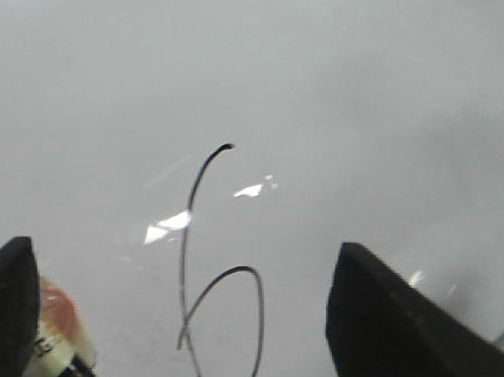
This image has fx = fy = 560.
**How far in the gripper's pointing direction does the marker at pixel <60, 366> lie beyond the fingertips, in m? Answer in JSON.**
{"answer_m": 0.059}

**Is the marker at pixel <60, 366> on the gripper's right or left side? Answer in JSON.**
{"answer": "left"}

